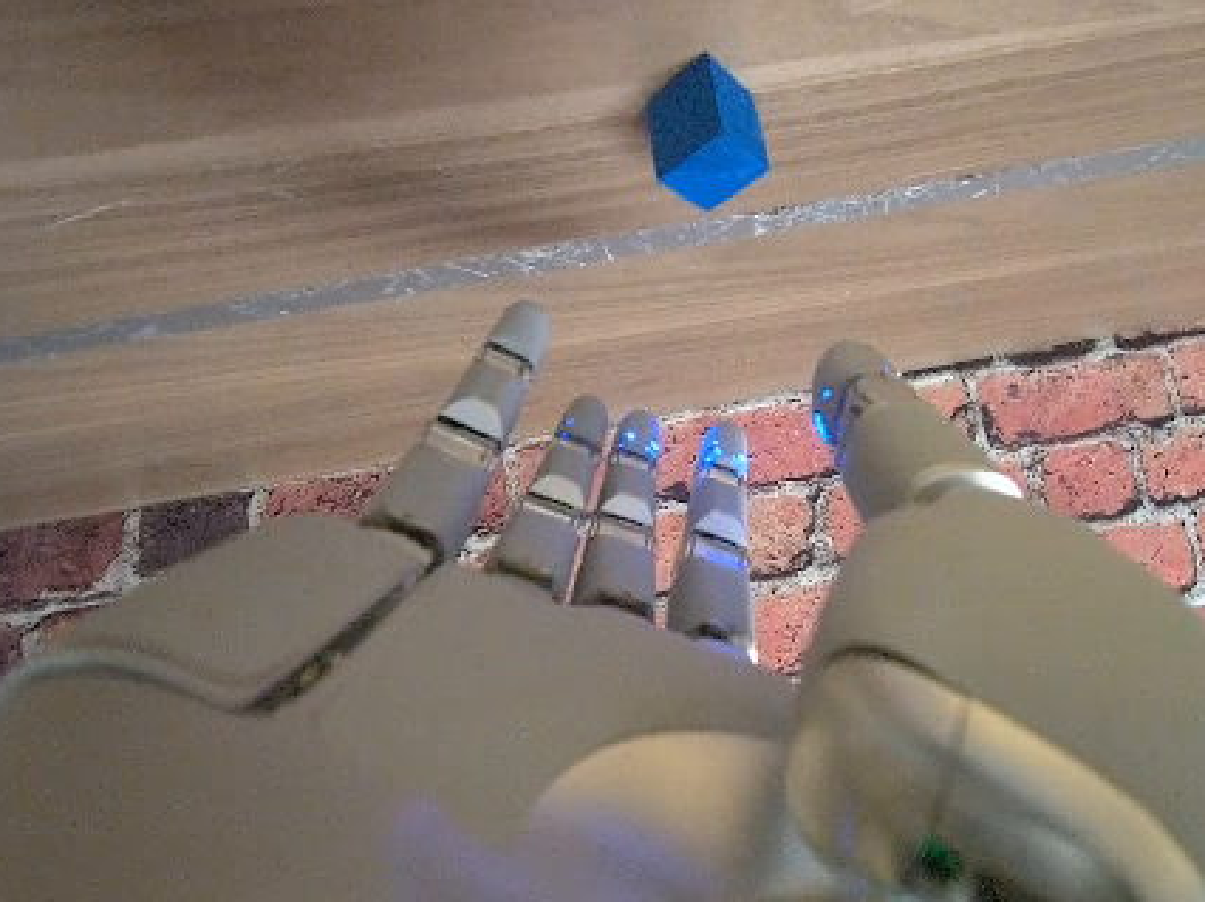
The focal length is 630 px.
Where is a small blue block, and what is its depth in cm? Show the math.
Location: (700, 111)
Edge pixels: (662, 181), (750, 93)
Size in pixels = √((750 - 662)² + (181 - 93)²) = 124 px
Actual size ≈ 3.7 cm
Depth = focal length · actual size / size in pixels = 630 · 3.7 / 124 = 18.8 cm
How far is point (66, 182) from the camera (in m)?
0.179
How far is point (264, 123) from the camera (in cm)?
17.3
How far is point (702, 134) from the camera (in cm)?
17.8
